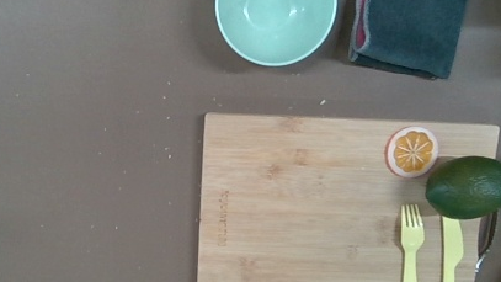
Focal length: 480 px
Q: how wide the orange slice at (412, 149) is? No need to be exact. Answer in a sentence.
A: The physical width of the orange slice at (412, 149) comes out to 2 inches.
